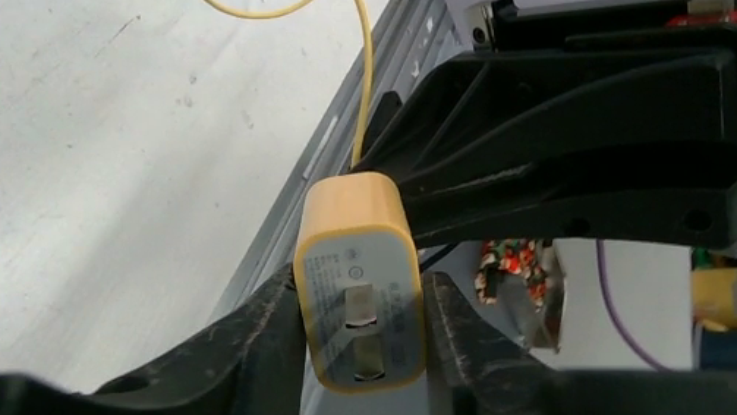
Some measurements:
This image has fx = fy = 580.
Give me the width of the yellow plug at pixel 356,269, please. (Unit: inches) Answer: My estimate is 1.1 in.
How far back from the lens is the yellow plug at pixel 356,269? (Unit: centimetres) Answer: Close to 12.7 cm.
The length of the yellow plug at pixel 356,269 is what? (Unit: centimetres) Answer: Probably 5.5 cm.
